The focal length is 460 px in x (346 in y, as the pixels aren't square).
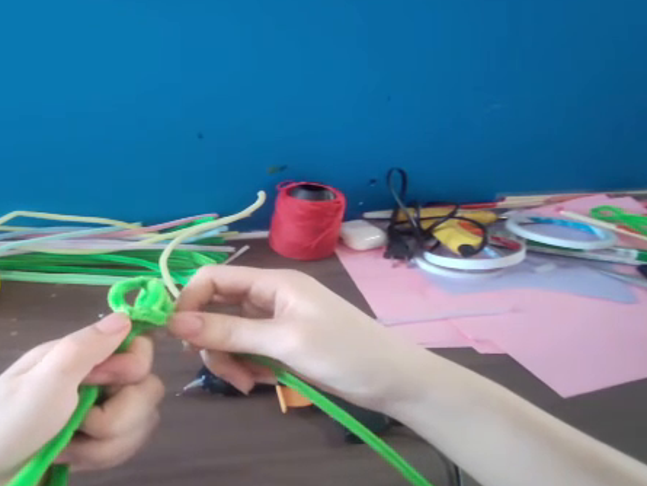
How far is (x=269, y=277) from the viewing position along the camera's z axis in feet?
0.713

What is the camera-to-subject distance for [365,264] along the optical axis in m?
0.506

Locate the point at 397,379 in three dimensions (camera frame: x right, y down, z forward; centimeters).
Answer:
(2.6, 7.0, 20.3)

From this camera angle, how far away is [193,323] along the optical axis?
0.626ft

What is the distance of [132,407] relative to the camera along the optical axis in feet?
0.556

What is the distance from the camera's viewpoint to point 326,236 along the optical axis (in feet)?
1.562

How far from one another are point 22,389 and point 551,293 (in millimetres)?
459

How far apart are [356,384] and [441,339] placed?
234 millimetres

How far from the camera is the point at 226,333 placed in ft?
0.634

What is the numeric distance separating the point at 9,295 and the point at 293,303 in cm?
31.2

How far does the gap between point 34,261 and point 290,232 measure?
0.262m

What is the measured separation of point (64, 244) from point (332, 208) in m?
0.267

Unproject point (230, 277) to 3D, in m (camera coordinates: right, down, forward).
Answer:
(-0.042, 0.021, 0.214)

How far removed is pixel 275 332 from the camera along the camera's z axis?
19.5 centimetres

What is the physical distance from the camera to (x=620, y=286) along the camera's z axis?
52.3 centimetres

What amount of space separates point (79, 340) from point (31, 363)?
0.024 meters

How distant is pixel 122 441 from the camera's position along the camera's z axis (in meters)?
0.169

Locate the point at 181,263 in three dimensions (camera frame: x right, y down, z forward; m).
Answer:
(-0.135, 0.027, 0.439)
